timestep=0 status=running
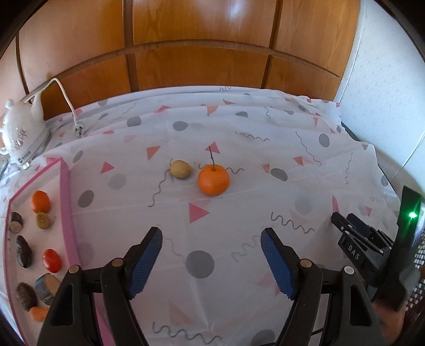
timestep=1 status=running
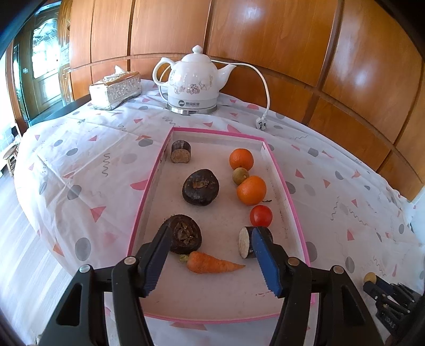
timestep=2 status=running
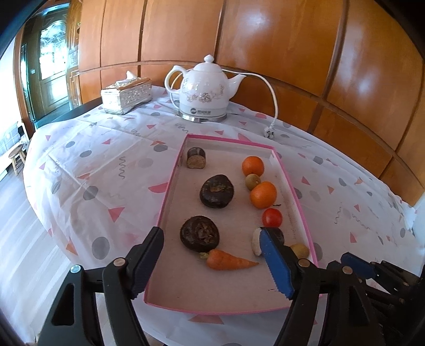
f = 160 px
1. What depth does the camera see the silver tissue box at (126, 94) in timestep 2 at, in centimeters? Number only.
42.4
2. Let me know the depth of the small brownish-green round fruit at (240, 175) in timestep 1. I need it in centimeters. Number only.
23.6
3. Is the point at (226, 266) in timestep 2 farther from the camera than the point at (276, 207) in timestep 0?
no
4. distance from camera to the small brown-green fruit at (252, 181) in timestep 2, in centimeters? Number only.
25.1
